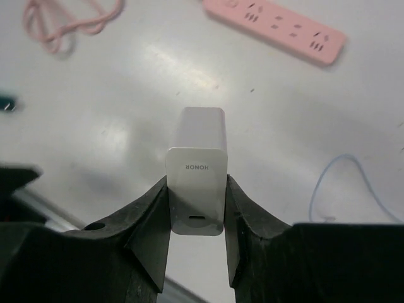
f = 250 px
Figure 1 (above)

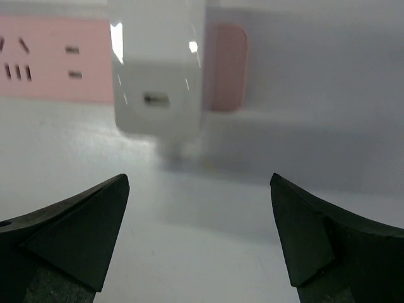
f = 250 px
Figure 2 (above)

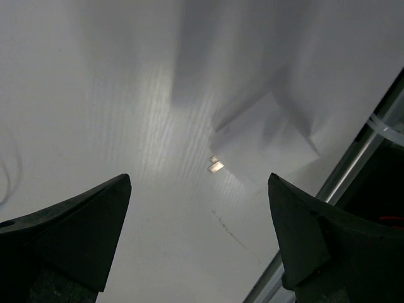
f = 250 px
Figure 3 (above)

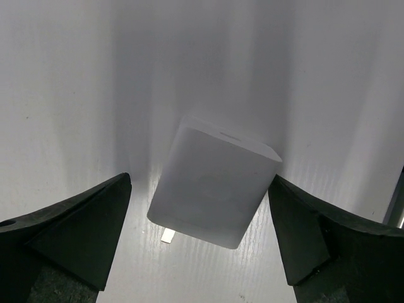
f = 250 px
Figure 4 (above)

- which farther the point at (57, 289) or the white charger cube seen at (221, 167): the white charger cube seen at (221, 167)
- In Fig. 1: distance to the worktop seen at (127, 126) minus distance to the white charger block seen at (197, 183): 28.7 centimeters
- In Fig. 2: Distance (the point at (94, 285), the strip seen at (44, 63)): 11.6 centimeters
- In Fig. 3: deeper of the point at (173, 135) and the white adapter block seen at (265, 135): the point at (173, 135)
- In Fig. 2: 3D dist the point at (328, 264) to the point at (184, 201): 11.9 centimeters
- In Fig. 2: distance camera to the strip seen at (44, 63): 13.4 centimeters
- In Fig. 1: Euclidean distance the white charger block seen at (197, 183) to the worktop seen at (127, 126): 31.9 centimeters
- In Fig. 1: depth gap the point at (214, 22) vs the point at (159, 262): 27.0 centimeters
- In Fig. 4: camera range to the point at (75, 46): 13.4 centimeters
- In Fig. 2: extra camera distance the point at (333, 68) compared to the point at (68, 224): 5.2 centimeters
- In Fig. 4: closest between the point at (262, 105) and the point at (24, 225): the point at (24, 225)
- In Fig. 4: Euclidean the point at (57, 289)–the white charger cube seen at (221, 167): 7.9 centimeters
